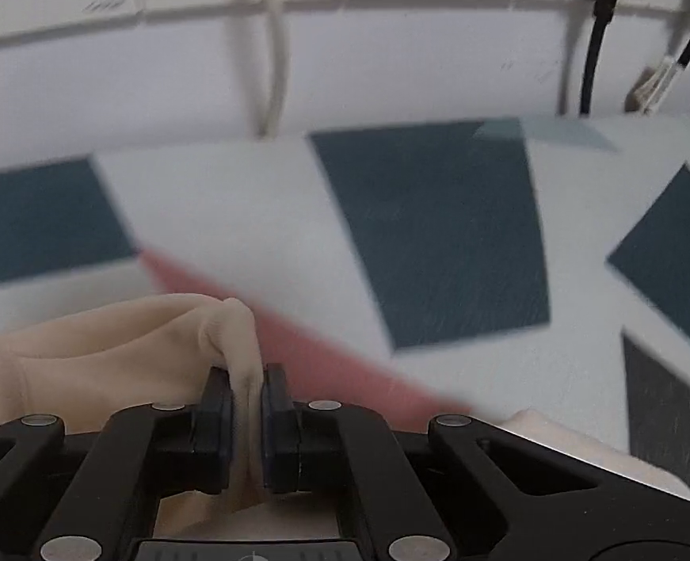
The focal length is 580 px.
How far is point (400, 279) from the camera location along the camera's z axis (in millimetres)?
213

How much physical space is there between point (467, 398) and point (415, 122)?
154mm

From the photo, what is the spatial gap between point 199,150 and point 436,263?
4.49 inches

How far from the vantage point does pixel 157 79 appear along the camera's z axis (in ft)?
0.763

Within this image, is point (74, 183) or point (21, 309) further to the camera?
point (74, 183)

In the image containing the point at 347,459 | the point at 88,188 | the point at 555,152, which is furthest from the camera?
the point at 555,152

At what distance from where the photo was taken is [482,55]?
0.268 m

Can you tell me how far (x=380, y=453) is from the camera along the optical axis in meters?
0.083

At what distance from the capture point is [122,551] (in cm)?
5.7

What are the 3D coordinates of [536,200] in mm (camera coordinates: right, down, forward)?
(84, -33, 247)

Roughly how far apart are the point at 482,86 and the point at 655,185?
0.334 ft

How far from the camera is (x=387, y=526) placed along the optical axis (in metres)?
0.064

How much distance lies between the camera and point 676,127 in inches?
11.93

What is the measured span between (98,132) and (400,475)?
22.3cm

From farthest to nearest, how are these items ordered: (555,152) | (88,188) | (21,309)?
(555,152)
(88,188)
(21,309)

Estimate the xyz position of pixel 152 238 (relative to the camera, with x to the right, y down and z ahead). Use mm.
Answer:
(-72, -16, 215)

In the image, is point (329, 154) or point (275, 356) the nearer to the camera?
point (275, 356)

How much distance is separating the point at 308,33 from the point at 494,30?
91mm

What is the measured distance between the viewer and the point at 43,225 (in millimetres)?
214

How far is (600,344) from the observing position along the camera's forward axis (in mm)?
203

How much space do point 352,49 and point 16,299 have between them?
0.572ft

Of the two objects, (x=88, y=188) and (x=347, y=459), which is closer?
(x=347, y=459)

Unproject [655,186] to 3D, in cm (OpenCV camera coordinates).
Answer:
(15.6, -4.3, 26.4)
